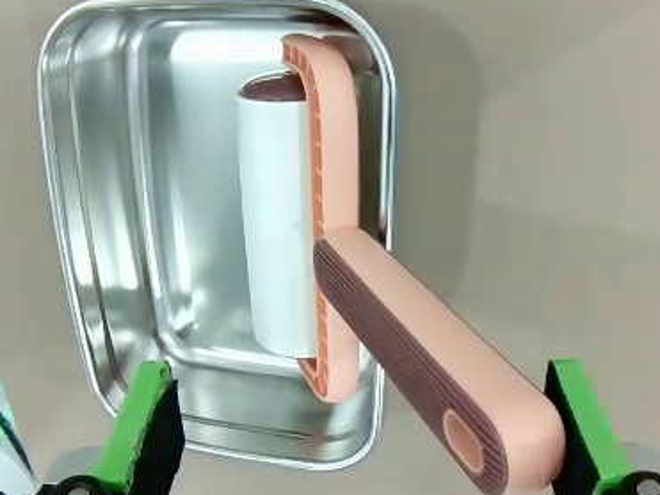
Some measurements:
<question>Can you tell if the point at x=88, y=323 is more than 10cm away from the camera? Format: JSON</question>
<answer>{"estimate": true}</answer>
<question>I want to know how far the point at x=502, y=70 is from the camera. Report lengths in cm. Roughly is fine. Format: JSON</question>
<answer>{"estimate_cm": 23}</answer>
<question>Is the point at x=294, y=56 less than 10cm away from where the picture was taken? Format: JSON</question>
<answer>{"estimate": false}</answer>
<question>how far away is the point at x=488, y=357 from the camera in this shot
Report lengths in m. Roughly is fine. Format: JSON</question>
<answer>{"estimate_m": 0.15}</answer>
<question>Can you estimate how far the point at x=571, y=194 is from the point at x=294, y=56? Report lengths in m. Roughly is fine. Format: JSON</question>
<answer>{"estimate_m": 0.13}</answer>
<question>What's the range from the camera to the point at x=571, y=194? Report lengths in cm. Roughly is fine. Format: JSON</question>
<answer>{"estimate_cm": 25}</answer>
